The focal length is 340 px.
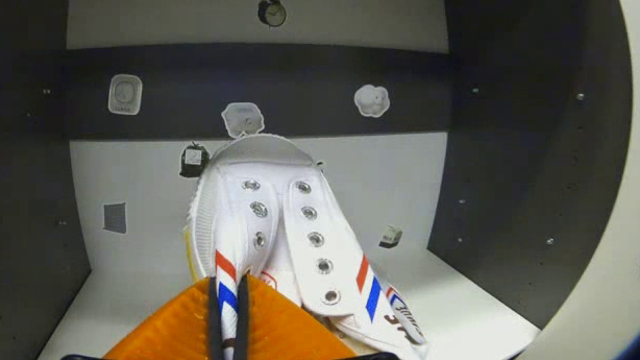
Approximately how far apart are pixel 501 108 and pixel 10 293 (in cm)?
52.0

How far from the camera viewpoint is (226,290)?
4.95 inches

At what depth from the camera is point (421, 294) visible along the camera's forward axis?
1.291 feet

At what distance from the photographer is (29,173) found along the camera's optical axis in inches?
8.24

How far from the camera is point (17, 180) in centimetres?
18.9

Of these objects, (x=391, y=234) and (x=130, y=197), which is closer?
(x=130, y=197)

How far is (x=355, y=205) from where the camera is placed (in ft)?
1.459

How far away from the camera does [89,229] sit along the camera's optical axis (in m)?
0.338

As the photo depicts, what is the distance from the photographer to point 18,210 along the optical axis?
7.47 inches

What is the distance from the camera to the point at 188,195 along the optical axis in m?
0.365

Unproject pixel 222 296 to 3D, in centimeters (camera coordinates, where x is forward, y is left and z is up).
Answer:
(12.1, 3.5, -5.4)

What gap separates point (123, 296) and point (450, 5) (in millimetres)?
596

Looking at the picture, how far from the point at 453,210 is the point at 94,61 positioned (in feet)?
1.640

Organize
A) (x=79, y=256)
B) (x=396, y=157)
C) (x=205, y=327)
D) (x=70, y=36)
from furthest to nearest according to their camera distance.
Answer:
(x=396, y=157), (x=79, y=256), (x=70, y=36), (x=205, y=327)

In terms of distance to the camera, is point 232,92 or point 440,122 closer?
point 232,92

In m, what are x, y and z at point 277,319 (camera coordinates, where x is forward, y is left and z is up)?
(0.111, 0.012, -0.058)

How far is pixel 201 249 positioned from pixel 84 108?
27.1 cm

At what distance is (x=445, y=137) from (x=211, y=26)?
0.352 metres

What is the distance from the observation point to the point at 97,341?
9.48 inches

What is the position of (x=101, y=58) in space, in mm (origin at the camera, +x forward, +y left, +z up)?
(273, 226, 142)

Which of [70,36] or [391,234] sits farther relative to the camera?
[391,234]

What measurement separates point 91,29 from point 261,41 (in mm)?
192

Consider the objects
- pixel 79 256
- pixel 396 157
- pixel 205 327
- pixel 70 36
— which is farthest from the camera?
pixel 396 157
